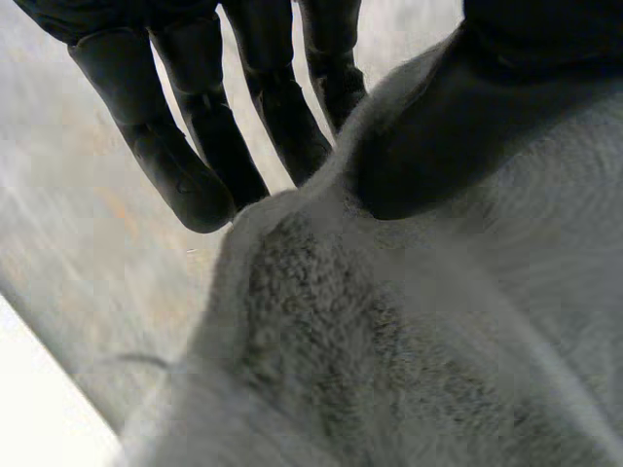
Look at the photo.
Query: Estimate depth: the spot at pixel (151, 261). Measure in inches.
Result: 25
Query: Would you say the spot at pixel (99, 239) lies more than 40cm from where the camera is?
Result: yes
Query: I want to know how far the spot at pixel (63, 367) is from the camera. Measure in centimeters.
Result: 61
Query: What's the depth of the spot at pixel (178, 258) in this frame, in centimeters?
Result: 65
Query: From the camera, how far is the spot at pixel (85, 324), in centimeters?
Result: 62
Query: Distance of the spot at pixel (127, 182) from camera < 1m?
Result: yes
